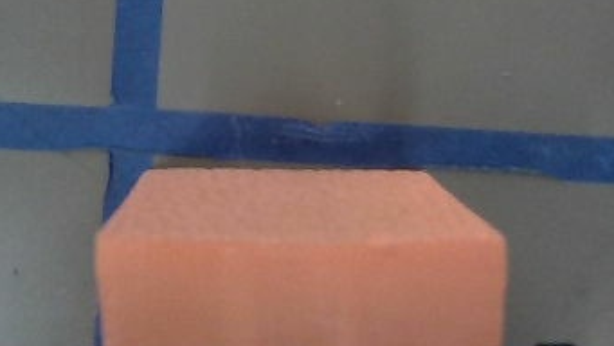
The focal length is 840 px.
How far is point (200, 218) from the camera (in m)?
0.133
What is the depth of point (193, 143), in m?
0.180
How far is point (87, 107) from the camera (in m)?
0.179
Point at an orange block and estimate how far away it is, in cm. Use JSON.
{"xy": [303, 319], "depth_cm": 12.1}
